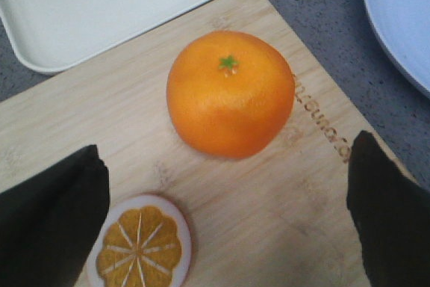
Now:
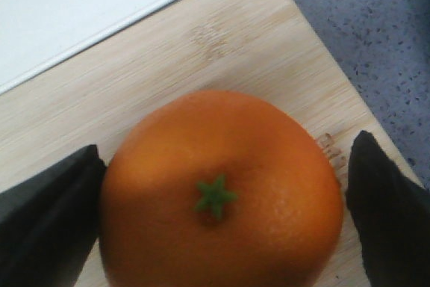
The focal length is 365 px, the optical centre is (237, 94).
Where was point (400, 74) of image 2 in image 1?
[340, 48]
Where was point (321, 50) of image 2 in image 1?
[289, 30]
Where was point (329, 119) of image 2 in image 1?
[295, 67]
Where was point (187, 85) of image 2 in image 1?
hidden
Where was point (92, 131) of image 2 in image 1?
[149, 73]
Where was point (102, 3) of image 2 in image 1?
[154, 8]
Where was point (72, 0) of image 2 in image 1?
[135, 7]
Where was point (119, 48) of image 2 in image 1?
[166, 29]
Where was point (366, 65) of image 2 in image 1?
[319, 43]
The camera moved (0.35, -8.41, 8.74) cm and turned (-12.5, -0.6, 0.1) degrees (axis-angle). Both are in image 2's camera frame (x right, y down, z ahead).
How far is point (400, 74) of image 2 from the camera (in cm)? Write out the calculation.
Match in image 1: (340, 48)
Lens distortion: small
With the camera's turn undone = (340, 48) rotated by (12.5, 0.6, -0.1) degrees = (350, -37)
Parallax in y = -37 - 74 = -111 px
Pixels from centre = -37 - 94 = -131 px
Depth = (focal length * move down - pixels from centre * move ahead) / parallax = (365 * (-8.41) - (-131) * 8.74) / (-111) = (-3069.65 - (-1144.94)) / (-111) = -1924.71 / (-111) = 17.3 cm
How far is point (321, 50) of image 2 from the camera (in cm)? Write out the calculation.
Match in image 1: (289, 30)
Lens distortion: small
With the camera's turn undone = (289, 30) rotated by (12.5, 0.6, -0.1) degrees = (296, -57)
Parallax in y = -57 - 50 = -107 px
Pixels from centre = -57 - 94 = -151 px
Depth = (focal length * move down - pixels from centre * move ahead) / parallax = (365 * (-8.41) - (-151) * 8.74) / (-107) = (-3069.65 - (-1319.74)) / (-107) = -1749.91 / (-107) = 16.4 cm
